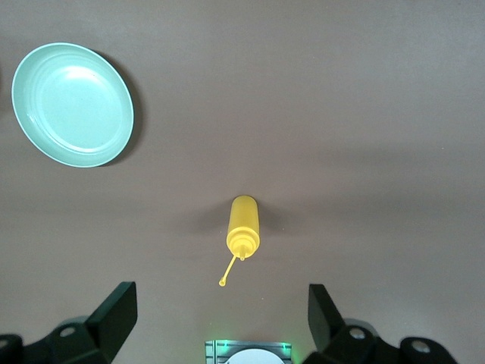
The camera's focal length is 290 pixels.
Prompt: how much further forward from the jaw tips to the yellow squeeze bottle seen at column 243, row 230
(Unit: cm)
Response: 25 centimeters

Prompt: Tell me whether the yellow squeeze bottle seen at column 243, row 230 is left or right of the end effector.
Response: right

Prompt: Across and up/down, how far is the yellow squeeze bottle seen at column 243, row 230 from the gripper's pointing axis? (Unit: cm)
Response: right by 1 centimeter; down by 4 centimeters

